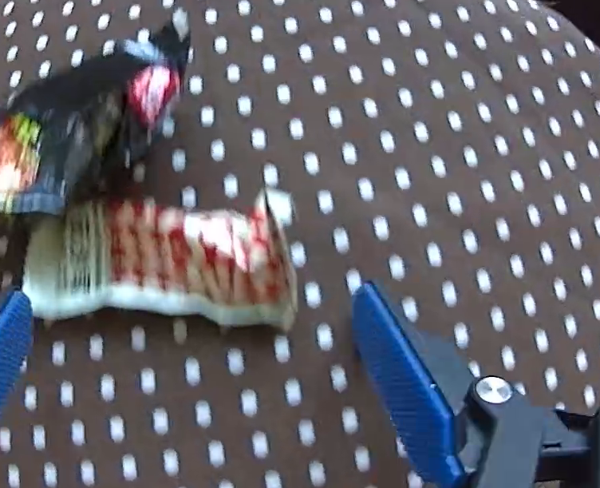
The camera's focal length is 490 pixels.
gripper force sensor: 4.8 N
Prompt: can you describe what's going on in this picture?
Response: two crumpled wrappers, one mostly black and shiny and the other red and white, lie next to each other on a dark brown surface covered in small white marks. a gripper with blue pads reaches in from the bottom of the view.

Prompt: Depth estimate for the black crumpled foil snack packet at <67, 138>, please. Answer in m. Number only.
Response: 0.117

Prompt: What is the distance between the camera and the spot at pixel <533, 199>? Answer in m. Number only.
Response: 0.141

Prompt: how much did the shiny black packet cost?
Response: i can't tell its price from a photo.

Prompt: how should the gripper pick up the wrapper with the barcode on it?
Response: pinch it gently across the middle

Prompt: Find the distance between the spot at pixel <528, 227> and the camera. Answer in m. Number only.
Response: 0.139

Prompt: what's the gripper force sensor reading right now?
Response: it's reading 4.8 N.

